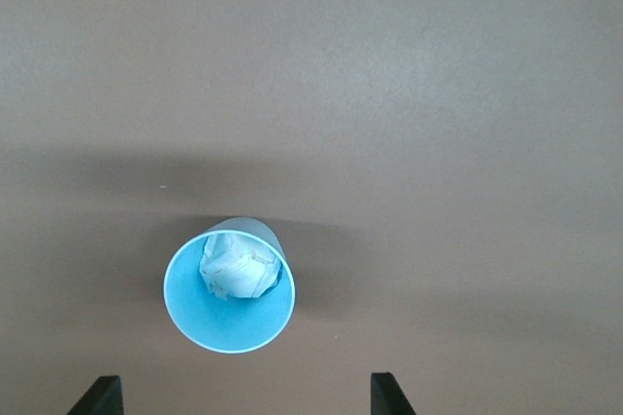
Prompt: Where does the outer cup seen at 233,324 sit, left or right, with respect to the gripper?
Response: Left

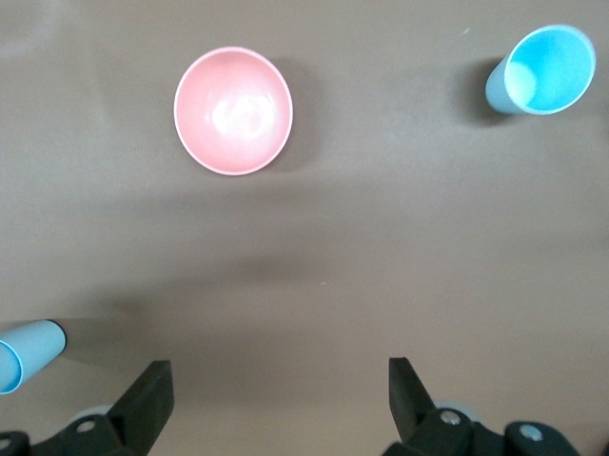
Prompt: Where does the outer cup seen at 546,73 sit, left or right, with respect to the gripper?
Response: Right

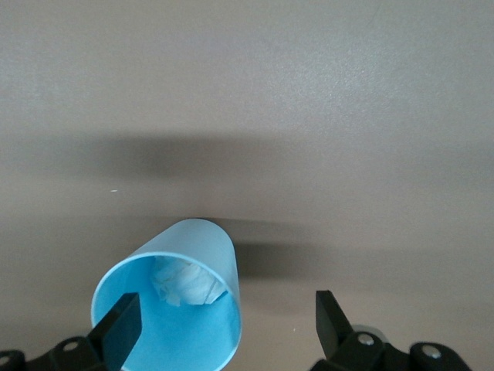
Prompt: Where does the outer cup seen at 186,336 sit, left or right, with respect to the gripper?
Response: Left

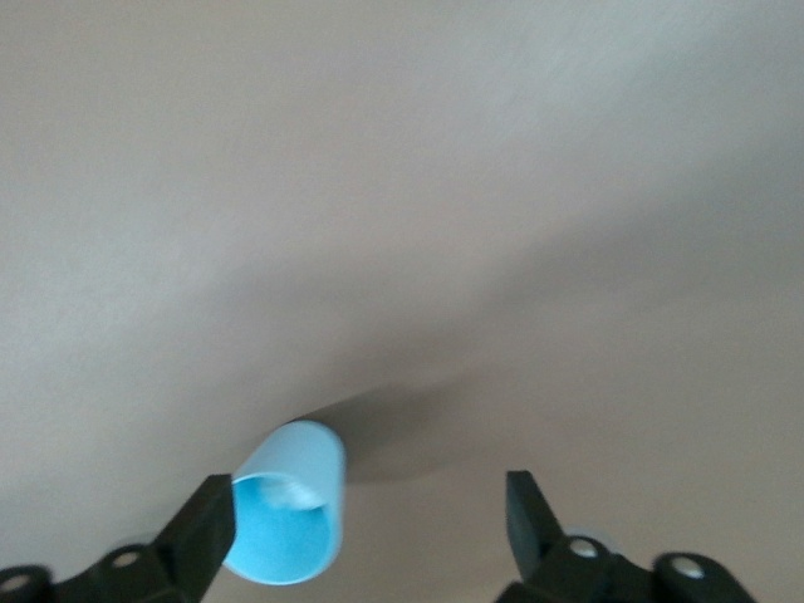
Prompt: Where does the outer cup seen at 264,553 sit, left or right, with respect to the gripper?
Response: Left

